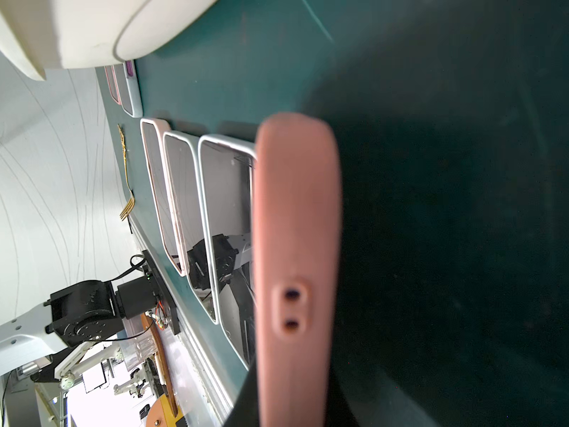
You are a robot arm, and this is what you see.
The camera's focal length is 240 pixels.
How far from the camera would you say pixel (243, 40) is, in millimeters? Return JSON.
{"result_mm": 90}

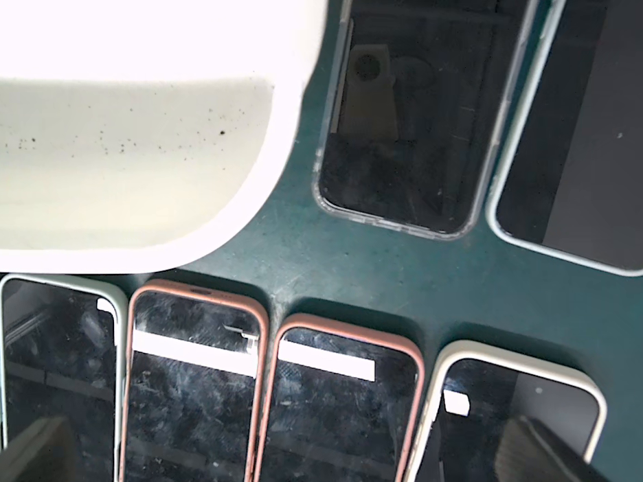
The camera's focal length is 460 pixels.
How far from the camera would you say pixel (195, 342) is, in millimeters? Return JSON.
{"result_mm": 247}

